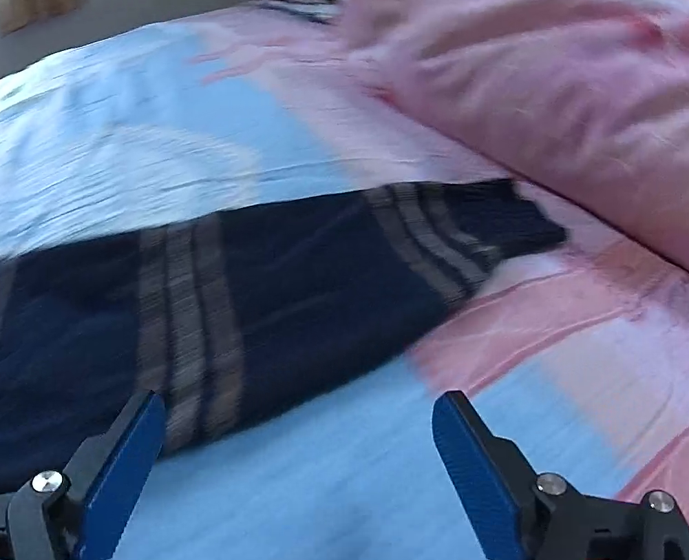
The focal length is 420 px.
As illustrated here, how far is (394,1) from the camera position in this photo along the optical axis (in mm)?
331

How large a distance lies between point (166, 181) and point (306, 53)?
0.329m

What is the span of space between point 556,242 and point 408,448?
166 millimetres

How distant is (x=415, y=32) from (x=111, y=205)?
11.35 inches

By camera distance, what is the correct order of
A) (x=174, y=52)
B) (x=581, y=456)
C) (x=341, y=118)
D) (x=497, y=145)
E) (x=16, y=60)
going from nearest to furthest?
(x=581, y=456) → (x=497, y=145) → (x=341, y=118) → (x=174, y=52) → (x=16, y=60)

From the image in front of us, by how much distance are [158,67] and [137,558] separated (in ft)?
2.081

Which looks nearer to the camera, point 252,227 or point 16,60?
point 252,227

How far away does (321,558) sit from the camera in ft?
0.388

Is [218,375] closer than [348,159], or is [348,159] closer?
[218,375]

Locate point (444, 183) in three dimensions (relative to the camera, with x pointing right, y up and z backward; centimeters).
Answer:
(6.9, 6.5, -27.5)

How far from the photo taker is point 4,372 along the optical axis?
0.528 ft

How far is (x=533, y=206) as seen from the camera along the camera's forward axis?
264mm

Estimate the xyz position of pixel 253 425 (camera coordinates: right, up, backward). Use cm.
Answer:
(-3.5, -5.8, -15.7)

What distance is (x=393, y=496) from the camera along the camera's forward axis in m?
0.135

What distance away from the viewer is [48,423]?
14.5 centimetres

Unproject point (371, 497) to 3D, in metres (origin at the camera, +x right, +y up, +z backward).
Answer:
(0.011, -0.077, -0.136)

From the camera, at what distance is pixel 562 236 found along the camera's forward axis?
0.243m

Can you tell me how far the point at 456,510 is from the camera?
12.9 cm

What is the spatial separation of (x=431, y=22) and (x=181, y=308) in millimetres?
299

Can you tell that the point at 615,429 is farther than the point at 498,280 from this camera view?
No

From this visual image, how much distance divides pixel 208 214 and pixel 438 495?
0.702 feet

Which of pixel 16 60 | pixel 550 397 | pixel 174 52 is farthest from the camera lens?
pixel 16 60

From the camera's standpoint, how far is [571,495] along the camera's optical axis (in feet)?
0.217
